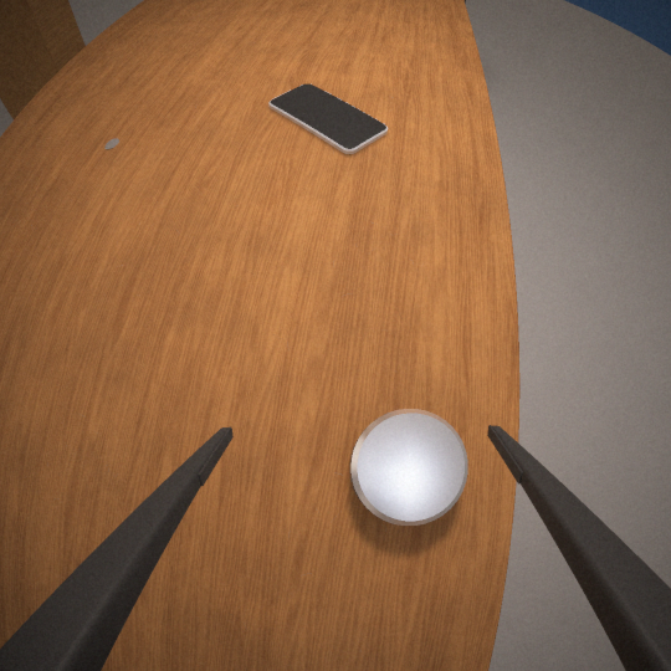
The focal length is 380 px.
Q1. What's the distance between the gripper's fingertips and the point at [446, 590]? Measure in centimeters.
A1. 20.6 cm

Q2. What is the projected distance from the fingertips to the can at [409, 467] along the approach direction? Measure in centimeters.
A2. 9.1 cm

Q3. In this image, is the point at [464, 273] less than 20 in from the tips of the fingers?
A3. yes

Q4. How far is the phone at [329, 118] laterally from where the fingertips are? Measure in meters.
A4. 0.036 m to the left

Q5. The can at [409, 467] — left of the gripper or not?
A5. no

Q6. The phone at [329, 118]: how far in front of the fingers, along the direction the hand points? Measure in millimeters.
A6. 329 mm

